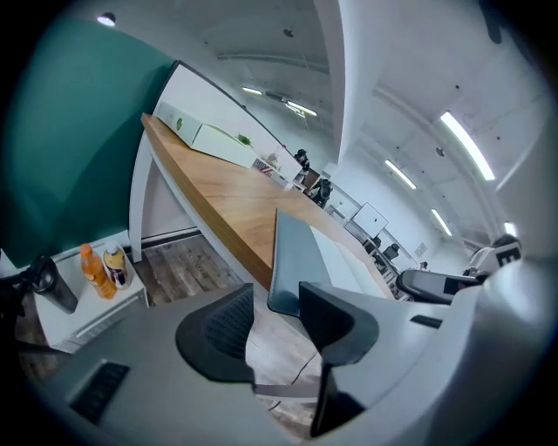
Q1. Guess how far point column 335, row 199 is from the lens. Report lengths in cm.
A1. About 479.0 cm.

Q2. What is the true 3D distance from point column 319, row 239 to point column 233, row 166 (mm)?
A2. About 281 mm.

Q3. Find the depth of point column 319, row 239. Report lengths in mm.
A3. About 250 mm.

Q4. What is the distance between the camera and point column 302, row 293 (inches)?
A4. About 3.9 in.

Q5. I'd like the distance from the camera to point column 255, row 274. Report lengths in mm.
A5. About 124 mm.

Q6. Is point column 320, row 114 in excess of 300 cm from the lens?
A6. Yep.

